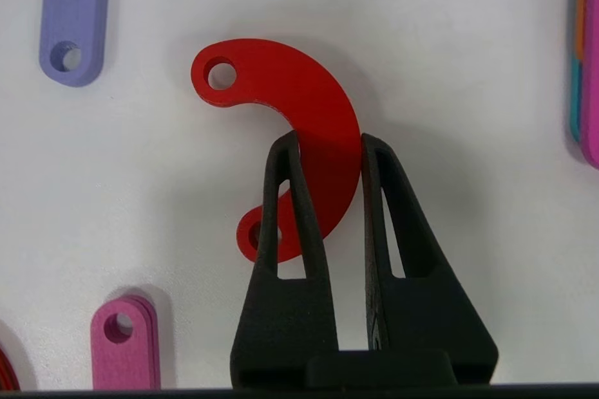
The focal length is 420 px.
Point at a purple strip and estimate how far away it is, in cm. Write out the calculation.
Pixel: (73, 7)
Endpoints: (42, 8), (107, 12)
Span in the image = sqrt((107 - 42)**2 + (12 - 8)**2) = 65 px
Actual span ~ 2.0 cm
Distance = focal length * actual span / span in the image = 420 * 2.0 / 65 = 12.9 cm
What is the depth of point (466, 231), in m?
0.129
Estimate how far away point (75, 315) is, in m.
0.131
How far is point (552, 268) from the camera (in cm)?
12.7
